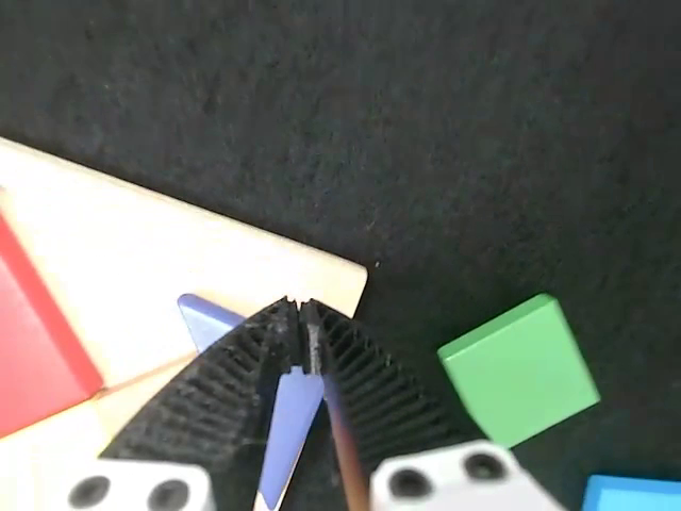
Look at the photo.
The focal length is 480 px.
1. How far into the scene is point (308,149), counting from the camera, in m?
0.134 m
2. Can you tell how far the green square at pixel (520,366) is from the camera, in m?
0.137 m
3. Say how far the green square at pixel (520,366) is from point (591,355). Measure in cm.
2.7 cm
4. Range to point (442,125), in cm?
13.3 cm
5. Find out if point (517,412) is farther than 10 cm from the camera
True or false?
true
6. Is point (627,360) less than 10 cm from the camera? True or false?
false
